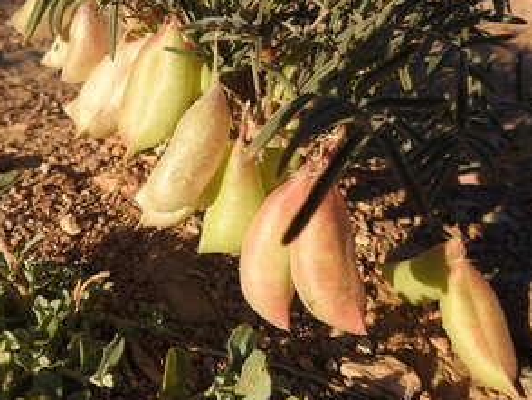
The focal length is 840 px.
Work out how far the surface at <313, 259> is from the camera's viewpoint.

The depth is 0.182 m.

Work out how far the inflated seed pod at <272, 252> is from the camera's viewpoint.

The depth is 0.187 m.

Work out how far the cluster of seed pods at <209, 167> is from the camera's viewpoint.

The depth is 0.198 m.

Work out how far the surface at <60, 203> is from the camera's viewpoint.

The depth is 0.277 m.

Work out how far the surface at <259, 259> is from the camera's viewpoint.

The depth is 0.188 m.

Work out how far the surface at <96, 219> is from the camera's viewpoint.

The depth is 0.271 m.

